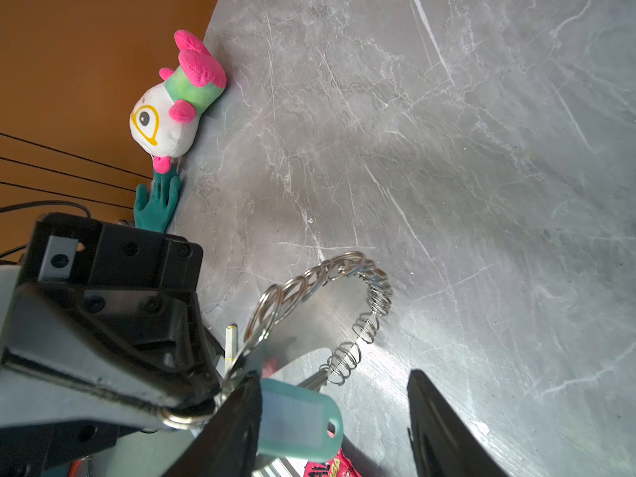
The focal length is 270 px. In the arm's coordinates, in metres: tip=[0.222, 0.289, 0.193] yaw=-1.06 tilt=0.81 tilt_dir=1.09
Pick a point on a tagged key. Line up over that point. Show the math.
Tagged key: pixel (297, 419)
Going straight down, the gripper lands at: (432, 325)
Offset right in the picture ≈ -0.017 m
Offset up in the picture ≈ -0.014 m
Picture right, in the arm's axes = (cos(yaw), sin(yaw)) = (cos(-1.06), sin(-1.06)) = (0.489, -0.872)
Picture up, in the arm's axes = (-sin(yaw), cos(yaw)) = (0.872, 0.489)
Move = offset right * picture right + offset up * picture up = -0.017 * (0.489, -0.872) + (-0.014) * (0.872, 0.489) = (-0.021, 0.008) m
New position = tip + move = (0.222, 0.289) + (-0.021, 0.008) = (0.201, 0.297) m
Length of the move = sqrt((-0.021)^2 + 0.008^2) = 0.022 m
Already lined up (within 0.02 m)? 0.022 >= 0.02, so no
